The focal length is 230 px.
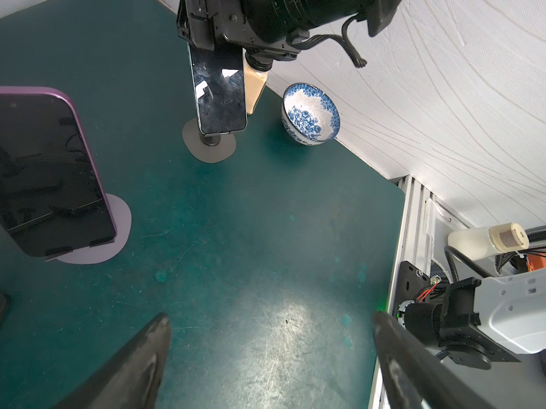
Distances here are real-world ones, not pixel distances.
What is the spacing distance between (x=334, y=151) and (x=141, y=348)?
0.462 meters

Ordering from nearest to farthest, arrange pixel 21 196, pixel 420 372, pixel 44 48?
pixel 420 372, pixel 21 196, pixel 44 48

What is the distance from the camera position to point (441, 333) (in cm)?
30.5

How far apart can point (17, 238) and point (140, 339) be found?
0.673 feet

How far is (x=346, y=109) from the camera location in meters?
0.496

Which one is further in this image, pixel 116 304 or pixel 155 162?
pixel 155 162

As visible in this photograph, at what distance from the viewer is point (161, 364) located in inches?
3.51

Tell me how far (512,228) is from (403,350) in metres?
0.525

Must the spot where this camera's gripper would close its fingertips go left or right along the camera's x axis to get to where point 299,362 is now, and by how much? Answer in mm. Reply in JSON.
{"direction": "right", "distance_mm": 37}

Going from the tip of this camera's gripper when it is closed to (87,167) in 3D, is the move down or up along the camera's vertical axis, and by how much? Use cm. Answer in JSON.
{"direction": "up", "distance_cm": 7.5}

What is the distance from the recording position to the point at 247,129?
0.412 meters

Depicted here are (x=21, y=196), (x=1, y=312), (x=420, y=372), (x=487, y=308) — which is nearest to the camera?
(x=420, y=372)

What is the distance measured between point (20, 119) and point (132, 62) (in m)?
0.292

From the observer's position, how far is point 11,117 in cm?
13.8

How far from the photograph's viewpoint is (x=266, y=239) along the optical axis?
0.359 m

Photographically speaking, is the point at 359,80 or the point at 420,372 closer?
the point at 420,372

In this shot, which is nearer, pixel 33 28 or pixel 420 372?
pixel 420 372

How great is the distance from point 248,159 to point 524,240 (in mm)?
521

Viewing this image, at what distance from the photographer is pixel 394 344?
0.083m

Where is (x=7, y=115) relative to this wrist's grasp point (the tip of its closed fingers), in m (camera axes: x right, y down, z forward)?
(-0.160, -0.099, 0.041)

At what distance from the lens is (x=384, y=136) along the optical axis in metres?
0.507

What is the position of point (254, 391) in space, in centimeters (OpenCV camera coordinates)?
(-2.3, 21.4, 28.9)

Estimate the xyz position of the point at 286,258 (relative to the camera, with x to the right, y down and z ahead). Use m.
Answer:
(0.021, 0.078, 0.361)

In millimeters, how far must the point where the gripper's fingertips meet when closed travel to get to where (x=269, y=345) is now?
251

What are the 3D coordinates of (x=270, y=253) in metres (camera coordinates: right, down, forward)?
(-0.004, 0.069, 0.354)

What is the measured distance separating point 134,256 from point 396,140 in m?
0.528

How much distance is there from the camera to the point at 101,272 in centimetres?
26.8
